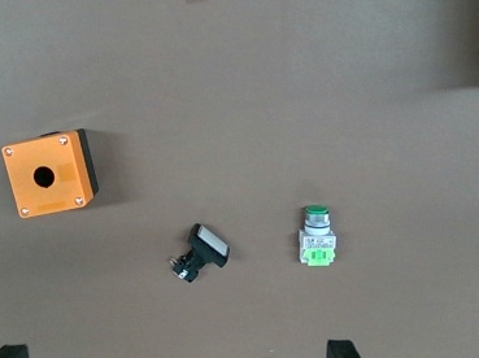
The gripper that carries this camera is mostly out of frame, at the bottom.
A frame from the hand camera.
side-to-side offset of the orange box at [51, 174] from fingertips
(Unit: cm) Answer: 15.9 to the left
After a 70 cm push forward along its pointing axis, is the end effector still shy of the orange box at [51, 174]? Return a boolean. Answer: false
